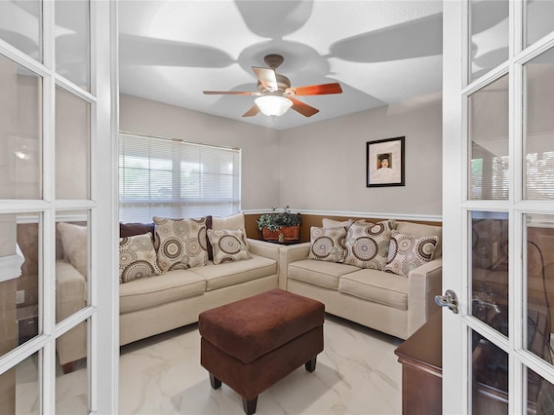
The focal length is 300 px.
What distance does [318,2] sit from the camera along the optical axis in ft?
5.74

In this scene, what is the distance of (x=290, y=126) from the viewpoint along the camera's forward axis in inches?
182

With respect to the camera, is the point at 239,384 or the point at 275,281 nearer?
the point at 239,384

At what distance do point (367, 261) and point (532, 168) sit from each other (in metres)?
2.61

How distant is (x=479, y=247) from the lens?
32.0 inches

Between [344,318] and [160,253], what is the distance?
1.94m

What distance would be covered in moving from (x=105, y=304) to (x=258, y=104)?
2.01m

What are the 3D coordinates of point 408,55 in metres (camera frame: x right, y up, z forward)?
(1.05, 1.22, 2.31)

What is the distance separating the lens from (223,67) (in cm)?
259

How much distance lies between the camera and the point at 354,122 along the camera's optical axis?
3.93 m

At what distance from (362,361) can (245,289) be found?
4.57ft

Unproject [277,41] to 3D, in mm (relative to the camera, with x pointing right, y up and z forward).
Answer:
(8, 1211, 2156)

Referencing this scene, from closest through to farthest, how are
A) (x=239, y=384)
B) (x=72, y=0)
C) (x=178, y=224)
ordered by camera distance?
(x=72, y=0) → (x=239, y=384) → (x=178, y=224)

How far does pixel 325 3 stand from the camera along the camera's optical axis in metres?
1.75

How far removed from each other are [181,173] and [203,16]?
2251mm

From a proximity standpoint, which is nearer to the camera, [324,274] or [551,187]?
[551,187]

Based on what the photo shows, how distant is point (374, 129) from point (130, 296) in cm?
324

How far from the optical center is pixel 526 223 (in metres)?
0.64

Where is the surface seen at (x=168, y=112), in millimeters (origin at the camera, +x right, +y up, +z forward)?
(-1314, 1157, 3667)

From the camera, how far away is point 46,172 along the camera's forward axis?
697 mm

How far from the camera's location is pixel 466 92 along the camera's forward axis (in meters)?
0.85

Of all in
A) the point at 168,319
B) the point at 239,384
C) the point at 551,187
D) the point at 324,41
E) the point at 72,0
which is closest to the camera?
the point at 551,187

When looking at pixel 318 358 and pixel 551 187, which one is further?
pixel 318 358
